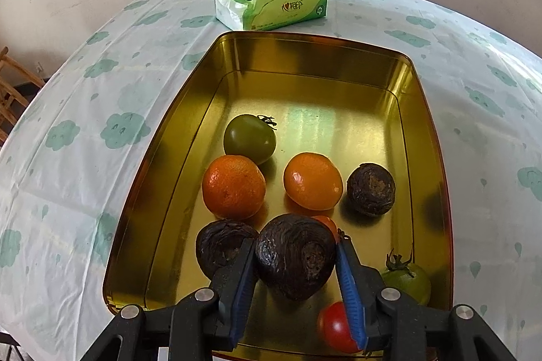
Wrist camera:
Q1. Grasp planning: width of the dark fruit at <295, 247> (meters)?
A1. 0.036 meters

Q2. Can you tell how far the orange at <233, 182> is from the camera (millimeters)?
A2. 144 millimeters

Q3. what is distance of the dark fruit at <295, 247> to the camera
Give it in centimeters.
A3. 10.3 centimeters

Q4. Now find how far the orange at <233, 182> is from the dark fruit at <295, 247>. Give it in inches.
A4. 2.4 inches

